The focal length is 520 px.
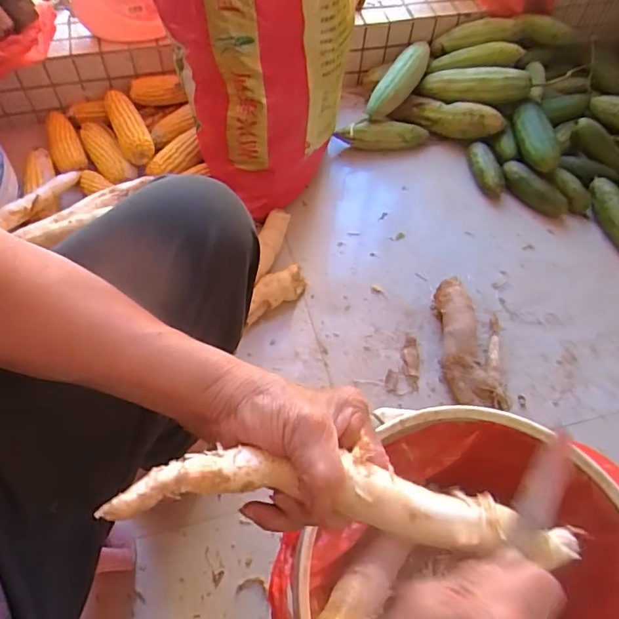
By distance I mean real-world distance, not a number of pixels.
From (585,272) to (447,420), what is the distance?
63.0cm

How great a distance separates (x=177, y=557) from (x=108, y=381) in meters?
0.41

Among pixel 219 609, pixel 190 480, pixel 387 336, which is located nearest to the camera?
pixel 190 480

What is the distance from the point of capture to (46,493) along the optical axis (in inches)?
13.51

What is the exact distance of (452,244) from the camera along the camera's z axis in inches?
36.46

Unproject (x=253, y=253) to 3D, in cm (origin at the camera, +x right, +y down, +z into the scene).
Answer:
(-4.2, -4.2, 38.3)

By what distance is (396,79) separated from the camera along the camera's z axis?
1.06 metres

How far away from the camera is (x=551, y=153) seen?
946 mm

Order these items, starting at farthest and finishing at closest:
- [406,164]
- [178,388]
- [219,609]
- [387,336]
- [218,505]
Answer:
1. [406,164]
2. [387,336]
3. [218,505]
4. [219,609]
5. [178,388]

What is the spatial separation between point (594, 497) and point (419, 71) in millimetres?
907

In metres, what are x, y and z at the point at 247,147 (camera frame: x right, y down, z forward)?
(-0.098, -0.255, 0.814)

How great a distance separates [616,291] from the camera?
35.64 inches

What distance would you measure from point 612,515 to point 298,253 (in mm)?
605

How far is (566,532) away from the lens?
1.017ft

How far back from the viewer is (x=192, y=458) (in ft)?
0.94

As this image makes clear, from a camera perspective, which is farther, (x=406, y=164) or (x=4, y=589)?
(x=406, y=164)

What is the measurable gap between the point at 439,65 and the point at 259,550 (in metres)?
1.00

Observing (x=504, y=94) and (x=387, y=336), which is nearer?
(x=387, y=336)

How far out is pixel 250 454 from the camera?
289 millimetres

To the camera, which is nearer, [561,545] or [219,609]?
[561,545]

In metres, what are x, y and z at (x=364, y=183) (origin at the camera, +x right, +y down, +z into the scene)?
(0.107, -0.246, 1.010)

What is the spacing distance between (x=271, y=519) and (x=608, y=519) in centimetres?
28.9

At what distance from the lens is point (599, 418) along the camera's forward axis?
761mm
